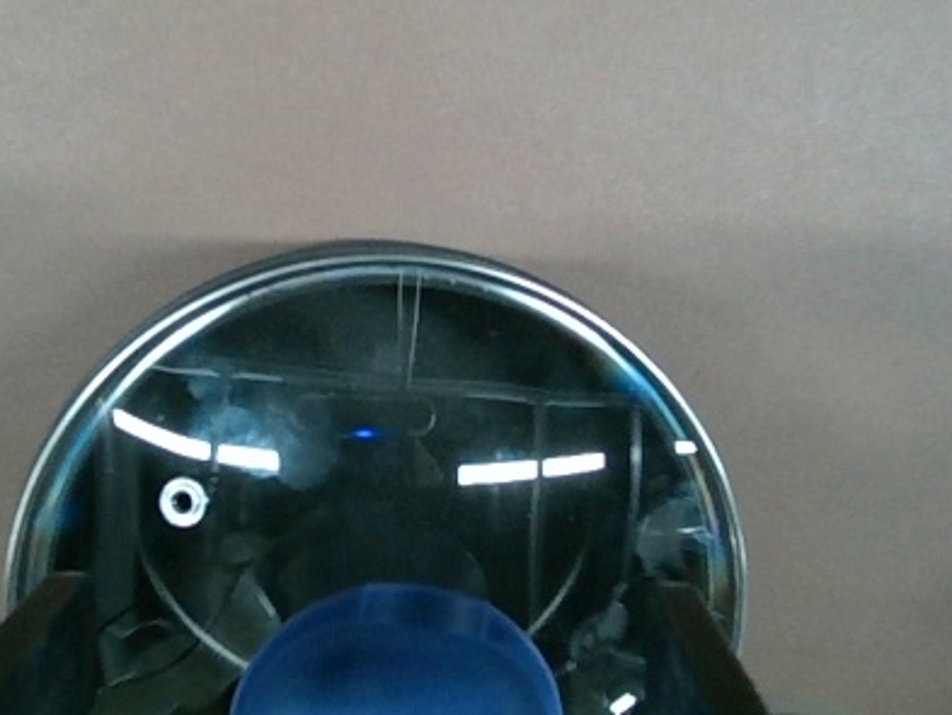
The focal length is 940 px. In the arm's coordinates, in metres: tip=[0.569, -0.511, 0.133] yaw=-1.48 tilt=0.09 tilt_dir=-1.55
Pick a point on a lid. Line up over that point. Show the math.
Lid: at (352, 415)
Spot straight below the gripper: (371, 622)
Error right in the image ≈ -0.002 m
Error up in the image ≈ 0.024 m
Image right, in the arm's axes = (cos(yaw), sin(yaw)) = (cos(-1.48), sin(-1.48)) = (0.091, -0.996)
Image up, in the arm's axes = (-sin(yaw), cos(yaw)) = (0.996, 0.091)
Move = error right × image right + error up × image up = -0.002 × (0.091, -0.996) + 0.024 × (0.996, 0.091) = (0.024, 0.004) m
Target = tip + move = (0.569, -0.511) + (0.024, 0.004) = (0.593, -0.507) m
Length of the move = √(0.024² + 0.004²) = 0.024 m
Lined up before moving (within 0.02 m)? 0.024 ≥ 0.02, so no
